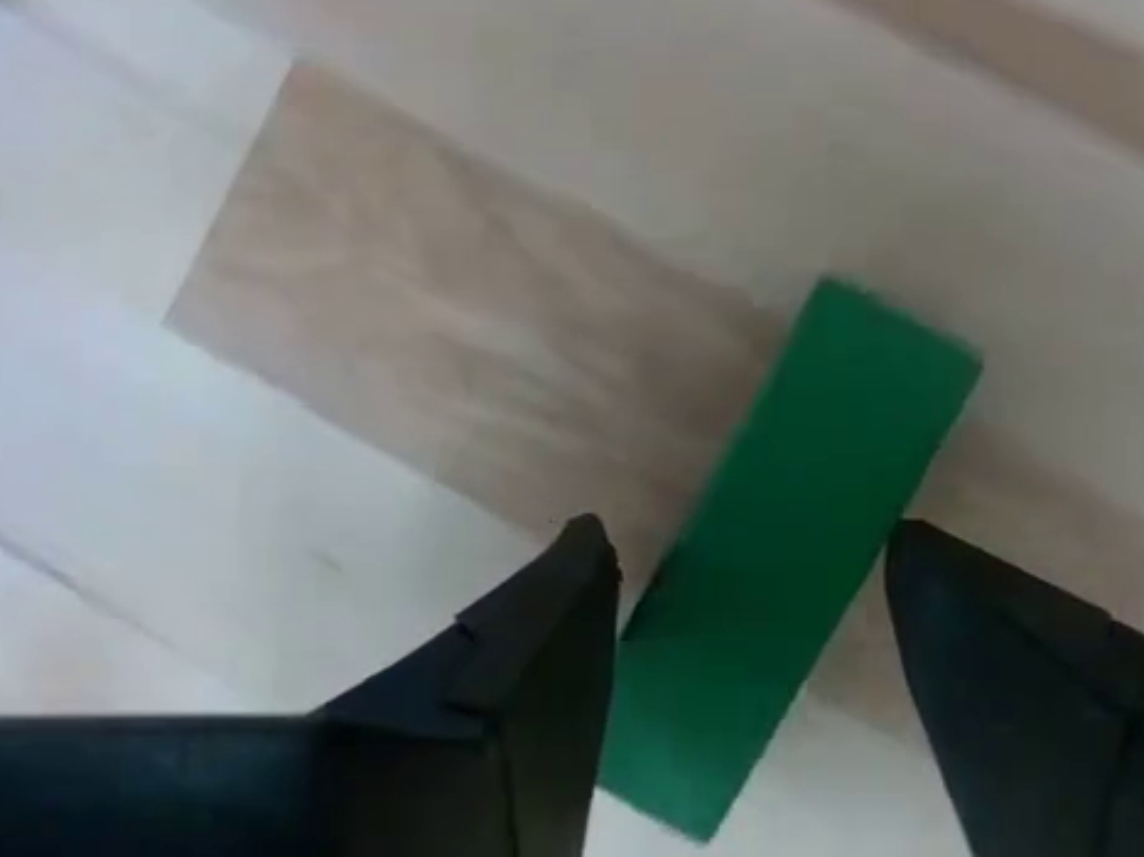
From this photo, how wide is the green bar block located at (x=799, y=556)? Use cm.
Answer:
2.3 centimeters
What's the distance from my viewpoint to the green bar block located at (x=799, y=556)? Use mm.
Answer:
103 millimeters
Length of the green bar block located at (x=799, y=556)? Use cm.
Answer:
7.4 centimeters
